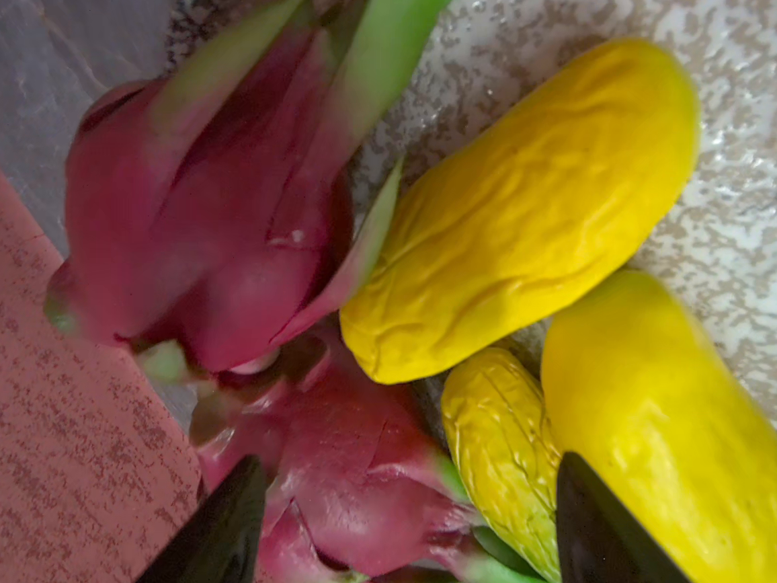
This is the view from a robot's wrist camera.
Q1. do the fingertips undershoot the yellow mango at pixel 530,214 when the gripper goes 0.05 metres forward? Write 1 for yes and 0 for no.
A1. 0

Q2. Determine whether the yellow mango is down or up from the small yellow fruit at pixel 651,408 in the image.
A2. up

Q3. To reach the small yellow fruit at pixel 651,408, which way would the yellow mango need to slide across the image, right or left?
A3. right

